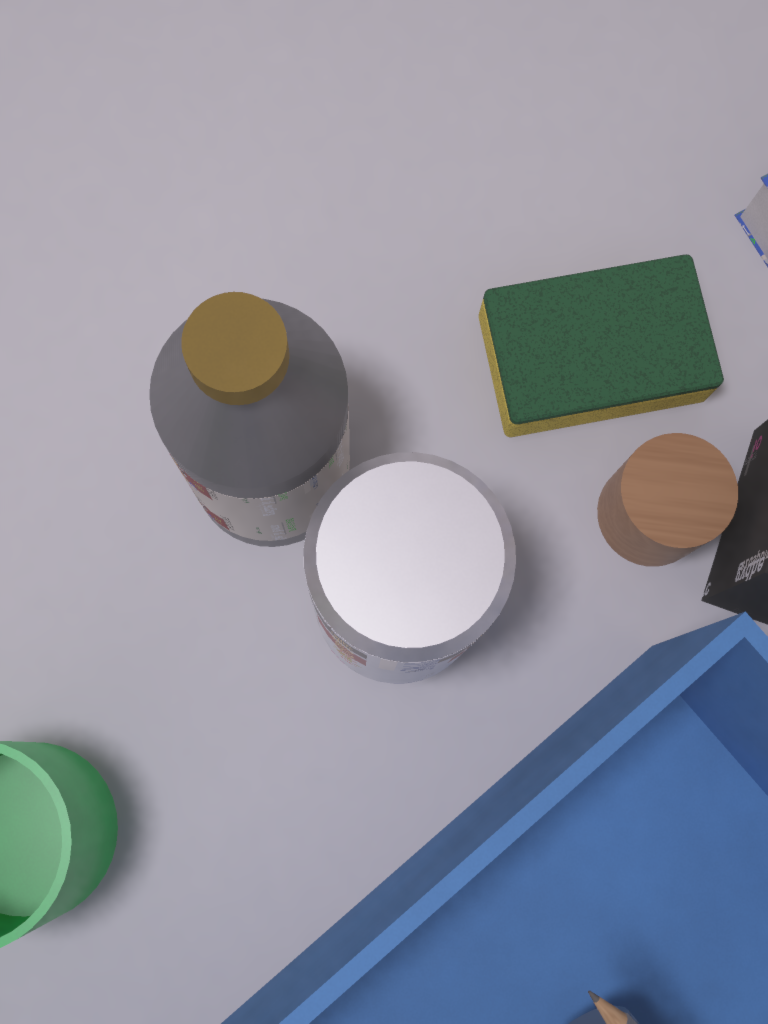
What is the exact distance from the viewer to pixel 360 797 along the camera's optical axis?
477 millimetres

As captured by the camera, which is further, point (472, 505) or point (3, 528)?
point (3, 528)

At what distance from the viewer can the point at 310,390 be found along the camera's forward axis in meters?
0.38

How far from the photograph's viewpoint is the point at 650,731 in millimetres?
481

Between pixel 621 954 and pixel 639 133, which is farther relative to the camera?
pixel 639 133

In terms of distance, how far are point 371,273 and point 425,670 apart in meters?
0.19

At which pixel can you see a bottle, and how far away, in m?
(253,414), 0.363 m

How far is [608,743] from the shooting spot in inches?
14.36

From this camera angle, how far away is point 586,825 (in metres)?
0.47

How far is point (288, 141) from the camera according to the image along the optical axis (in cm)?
53.1

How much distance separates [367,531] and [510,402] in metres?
0.13

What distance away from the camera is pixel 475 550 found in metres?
0.37

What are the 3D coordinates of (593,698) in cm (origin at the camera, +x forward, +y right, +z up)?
(48.2, 8.3, -7.4)

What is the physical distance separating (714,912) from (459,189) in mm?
315

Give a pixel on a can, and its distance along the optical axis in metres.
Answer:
(407, 565), 0.372 metres

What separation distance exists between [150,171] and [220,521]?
0.17m

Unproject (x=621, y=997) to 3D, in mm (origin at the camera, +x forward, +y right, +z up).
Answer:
(462, 90, -184)

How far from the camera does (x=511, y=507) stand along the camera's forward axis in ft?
1.64

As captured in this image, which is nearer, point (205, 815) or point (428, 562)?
point (428, 562)
